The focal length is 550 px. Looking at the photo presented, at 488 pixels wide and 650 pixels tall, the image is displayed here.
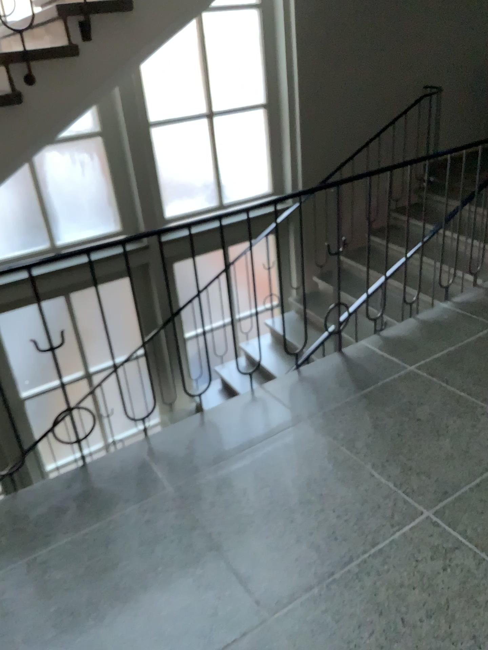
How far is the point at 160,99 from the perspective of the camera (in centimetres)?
472

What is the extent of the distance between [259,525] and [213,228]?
1.19 m

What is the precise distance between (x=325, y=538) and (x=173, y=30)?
246cm

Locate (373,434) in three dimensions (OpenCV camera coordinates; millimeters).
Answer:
(556, 495, 2326)

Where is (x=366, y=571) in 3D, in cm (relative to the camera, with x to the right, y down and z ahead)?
(39, 80, 173)

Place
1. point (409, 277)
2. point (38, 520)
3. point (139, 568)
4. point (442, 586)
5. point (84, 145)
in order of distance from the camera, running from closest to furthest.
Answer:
point (442, 586) → point (139, 568) → point (38, 520) → point (409, 277) → point (84, 145)

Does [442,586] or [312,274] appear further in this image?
[312,274]

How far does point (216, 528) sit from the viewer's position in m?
1.94

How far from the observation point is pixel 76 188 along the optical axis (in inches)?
182

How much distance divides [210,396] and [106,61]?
1.66 meters

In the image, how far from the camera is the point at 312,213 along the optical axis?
103 inches

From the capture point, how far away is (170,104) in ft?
15.5

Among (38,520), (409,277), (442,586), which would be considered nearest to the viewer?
(442,586)

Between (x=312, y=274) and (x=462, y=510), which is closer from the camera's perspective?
(x=462, y=510)

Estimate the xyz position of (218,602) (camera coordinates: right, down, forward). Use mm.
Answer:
(-75, 876, 1686)

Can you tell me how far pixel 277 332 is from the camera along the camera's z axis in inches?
108

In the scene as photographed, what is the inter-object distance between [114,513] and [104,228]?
3.28 metres

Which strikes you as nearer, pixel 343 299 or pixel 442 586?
pixel 442 586

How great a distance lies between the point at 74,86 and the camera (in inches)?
99.3

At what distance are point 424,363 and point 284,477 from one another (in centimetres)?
107

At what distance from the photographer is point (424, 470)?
6.90 feet

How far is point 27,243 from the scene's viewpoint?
4535 mm

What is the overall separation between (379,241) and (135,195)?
8.58 feet
